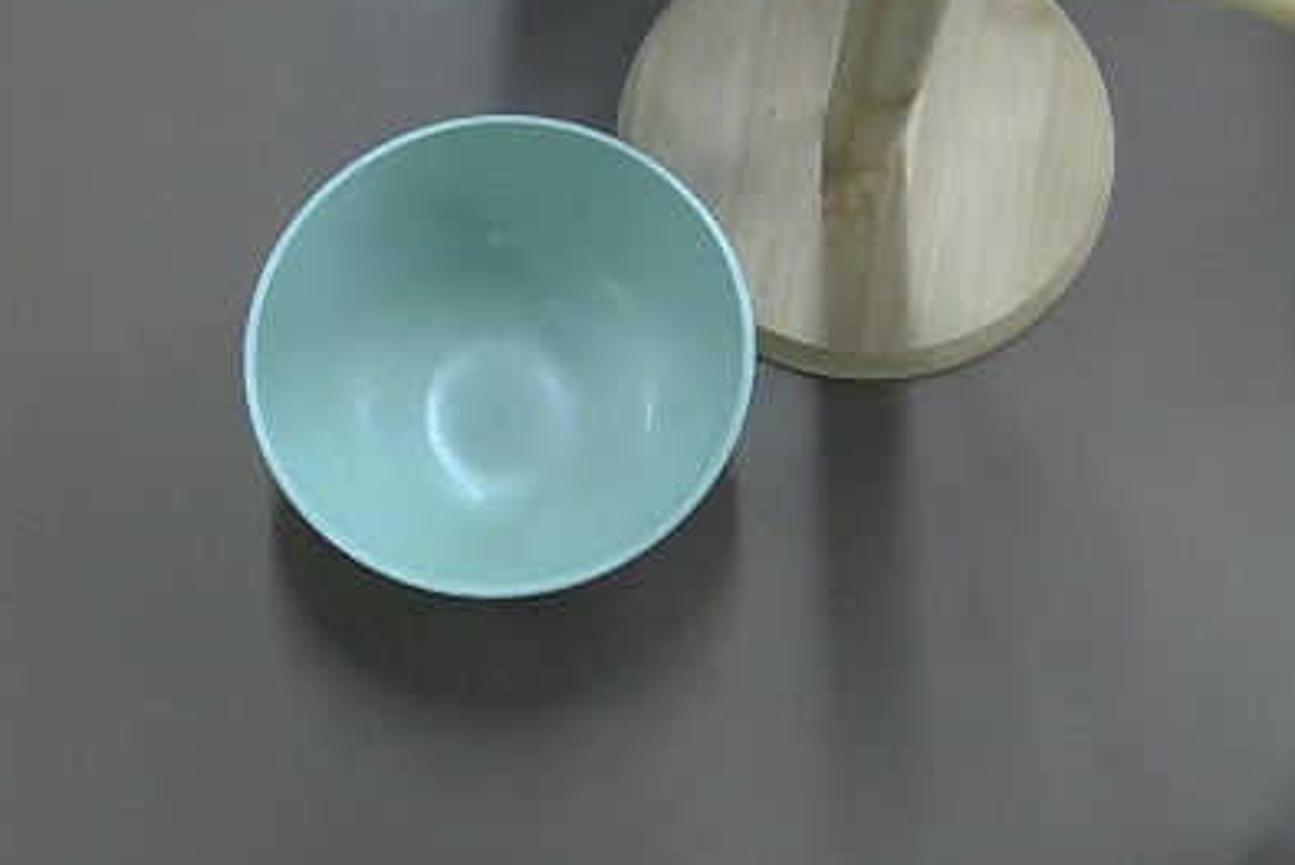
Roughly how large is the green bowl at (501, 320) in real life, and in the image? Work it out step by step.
Physical size: about 13.3 cm
Edge pixels: (244, 356), (751, 356)
Apparent size = 751 - 244 = 507 px
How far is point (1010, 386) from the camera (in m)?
0.450
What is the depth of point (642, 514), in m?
0.407
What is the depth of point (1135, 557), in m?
0.436
